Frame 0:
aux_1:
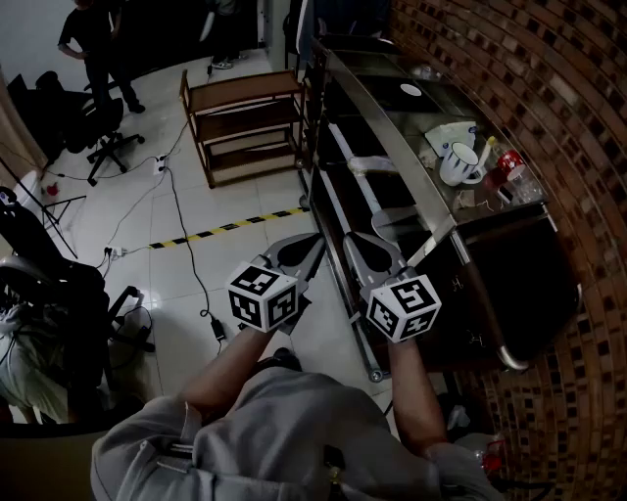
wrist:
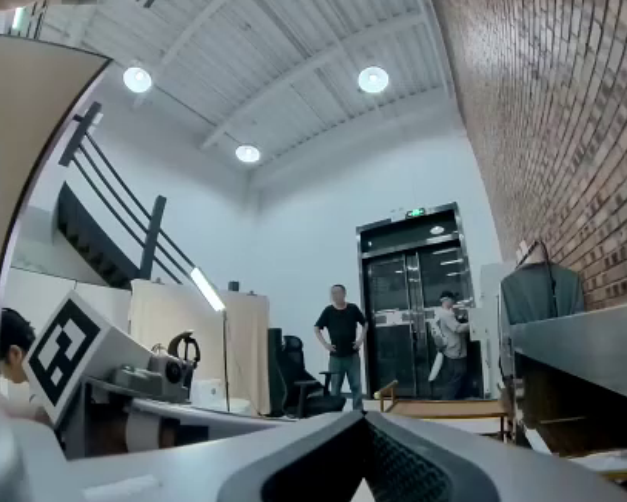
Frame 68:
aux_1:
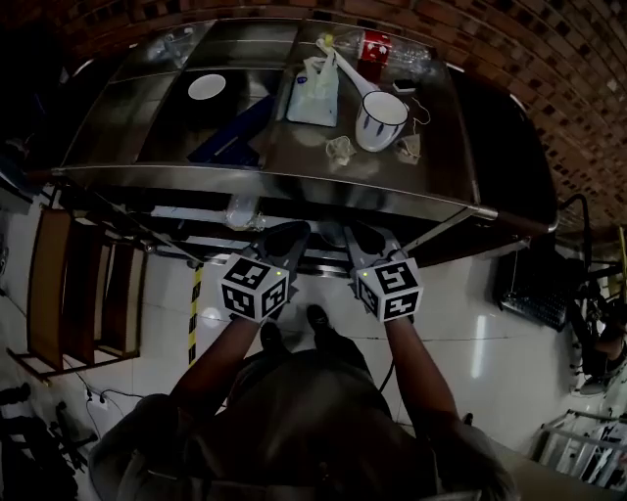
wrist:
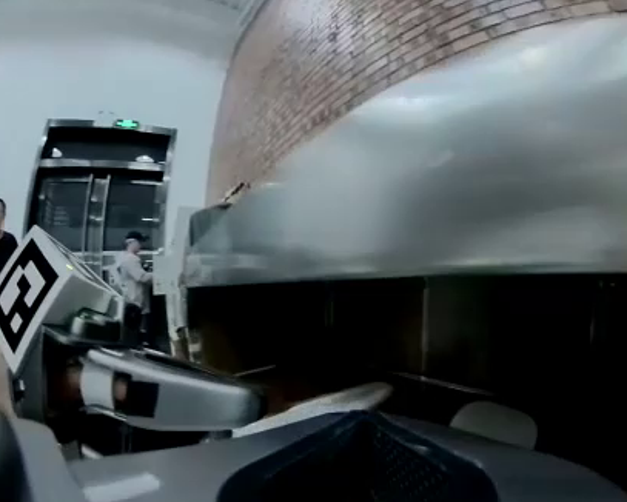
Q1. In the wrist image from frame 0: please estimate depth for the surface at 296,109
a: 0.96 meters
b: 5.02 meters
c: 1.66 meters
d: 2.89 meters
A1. b

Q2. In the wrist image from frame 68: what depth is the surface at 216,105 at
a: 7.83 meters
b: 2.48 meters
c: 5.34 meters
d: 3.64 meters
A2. d

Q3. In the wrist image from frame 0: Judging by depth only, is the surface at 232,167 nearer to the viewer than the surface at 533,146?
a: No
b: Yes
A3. a

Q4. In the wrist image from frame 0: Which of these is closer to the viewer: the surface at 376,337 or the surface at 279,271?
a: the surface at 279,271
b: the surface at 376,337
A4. b

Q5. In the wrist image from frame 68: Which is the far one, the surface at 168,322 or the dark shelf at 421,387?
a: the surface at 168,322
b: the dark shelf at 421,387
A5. a

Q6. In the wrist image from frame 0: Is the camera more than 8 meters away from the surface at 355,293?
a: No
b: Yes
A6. a

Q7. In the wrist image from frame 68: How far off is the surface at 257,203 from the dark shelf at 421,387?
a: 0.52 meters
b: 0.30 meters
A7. a

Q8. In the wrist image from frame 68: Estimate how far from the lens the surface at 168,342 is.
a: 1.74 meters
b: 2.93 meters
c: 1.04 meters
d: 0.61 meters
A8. b

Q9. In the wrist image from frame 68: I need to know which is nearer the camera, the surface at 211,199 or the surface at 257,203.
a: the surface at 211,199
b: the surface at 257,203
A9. b

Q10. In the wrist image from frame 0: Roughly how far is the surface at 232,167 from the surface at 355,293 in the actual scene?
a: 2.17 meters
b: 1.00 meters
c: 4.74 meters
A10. c

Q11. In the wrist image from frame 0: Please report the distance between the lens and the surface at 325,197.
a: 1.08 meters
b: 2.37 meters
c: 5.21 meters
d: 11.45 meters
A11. c

